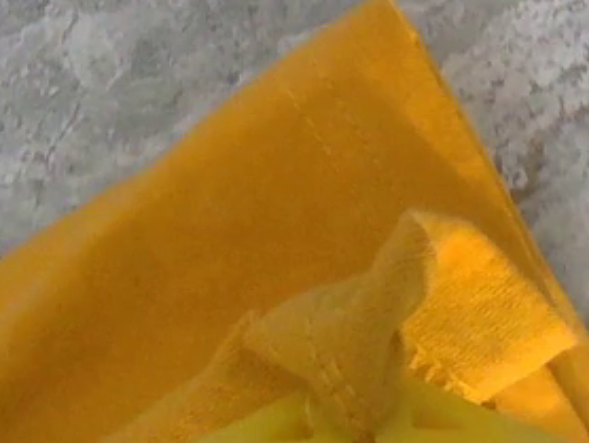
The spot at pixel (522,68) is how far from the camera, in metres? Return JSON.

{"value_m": 0.152}

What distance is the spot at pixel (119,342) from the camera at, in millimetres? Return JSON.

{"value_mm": 166}

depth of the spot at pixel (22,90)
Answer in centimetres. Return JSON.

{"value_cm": 17.6}

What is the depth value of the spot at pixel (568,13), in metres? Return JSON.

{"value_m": 0.149}

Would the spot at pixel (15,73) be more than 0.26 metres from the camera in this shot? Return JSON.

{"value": false}

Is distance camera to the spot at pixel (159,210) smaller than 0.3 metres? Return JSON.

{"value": true}

